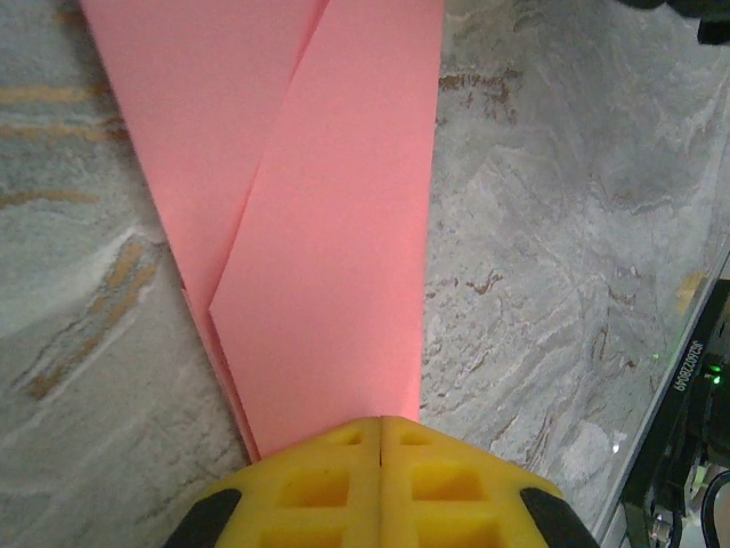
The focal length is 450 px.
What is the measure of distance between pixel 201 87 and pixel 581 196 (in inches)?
5.20

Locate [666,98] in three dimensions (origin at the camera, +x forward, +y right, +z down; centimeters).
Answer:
(20.3, 13.6, -8.1)

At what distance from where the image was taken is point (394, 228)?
0.304ft

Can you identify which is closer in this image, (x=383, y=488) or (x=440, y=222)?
(x=383, y=488)

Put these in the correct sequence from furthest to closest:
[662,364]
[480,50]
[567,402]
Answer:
1. [662,364]
2. [567,402]
3. [480,50]

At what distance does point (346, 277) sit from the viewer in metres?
0.085

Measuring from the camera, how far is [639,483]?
22.6cm

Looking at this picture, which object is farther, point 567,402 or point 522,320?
point 567,402

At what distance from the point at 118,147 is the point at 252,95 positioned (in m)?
0.021

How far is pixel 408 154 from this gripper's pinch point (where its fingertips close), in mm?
60

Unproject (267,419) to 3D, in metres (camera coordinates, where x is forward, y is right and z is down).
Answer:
(0.076, -0.018, 0.025)

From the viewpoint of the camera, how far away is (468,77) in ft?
0.345

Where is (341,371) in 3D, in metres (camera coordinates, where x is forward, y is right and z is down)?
(0.087, -0.006, 0.019)

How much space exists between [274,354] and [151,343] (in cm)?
2.0

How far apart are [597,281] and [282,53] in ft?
0.483

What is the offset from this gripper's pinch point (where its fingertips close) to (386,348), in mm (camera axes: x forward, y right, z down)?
(2, 2, -19)

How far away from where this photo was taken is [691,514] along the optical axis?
256mm

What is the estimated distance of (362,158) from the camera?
84 millimetres

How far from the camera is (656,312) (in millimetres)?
227

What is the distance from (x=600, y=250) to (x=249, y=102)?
148 millimetres

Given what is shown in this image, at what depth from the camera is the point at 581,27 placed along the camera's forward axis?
0.462 feet

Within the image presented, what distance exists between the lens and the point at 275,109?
71mm

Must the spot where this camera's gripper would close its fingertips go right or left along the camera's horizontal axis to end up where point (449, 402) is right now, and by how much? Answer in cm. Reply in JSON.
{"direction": "right", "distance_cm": 1.9}

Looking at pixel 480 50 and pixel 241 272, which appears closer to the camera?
pixel 241 272

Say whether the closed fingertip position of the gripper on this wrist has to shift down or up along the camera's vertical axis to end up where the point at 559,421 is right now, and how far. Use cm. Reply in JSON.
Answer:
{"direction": "down", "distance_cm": 1.8}

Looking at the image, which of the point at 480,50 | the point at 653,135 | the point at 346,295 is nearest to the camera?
the point at 346,295

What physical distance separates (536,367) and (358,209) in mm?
92
